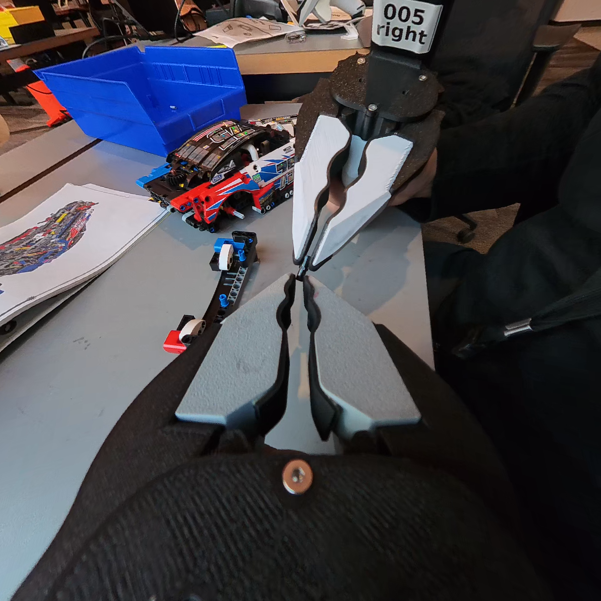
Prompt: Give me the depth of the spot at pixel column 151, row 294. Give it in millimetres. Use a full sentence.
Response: The z-distance from the camera to the spot at pixel column 151, row 294 is 238 mm.

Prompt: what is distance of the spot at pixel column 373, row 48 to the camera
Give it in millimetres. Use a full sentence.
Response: Measured from the camera, the spot at pixel column 373, row 48 is 176 mm away.

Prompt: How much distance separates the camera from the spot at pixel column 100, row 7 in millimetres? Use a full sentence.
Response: The z-distance from the camera to the spot at pixel column 100, row 7 is 2930 mm.

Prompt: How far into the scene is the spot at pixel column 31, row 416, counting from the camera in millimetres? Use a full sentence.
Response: In camera coordinates, the spot at pixel column 31, row 416 has a depth of 176 mm.

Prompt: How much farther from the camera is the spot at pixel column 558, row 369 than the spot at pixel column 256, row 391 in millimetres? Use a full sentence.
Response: Relative to the spot at pixel column 256, row 391, the spot at pixel column 558, row 369 is further back by 67 mm.

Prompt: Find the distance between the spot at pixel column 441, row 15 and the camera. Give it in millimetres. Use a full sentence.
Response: The camera sees the spot at pixel column 441, row 15 at a depth of 144 mm.

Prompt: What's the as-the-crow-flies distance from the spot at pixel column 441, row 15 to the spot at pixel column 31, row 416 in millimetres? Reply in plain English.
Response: Straight-line distance, the spot at pixel column 441, row 15 to the spot at pixel column 31, row 416: 363 mm.

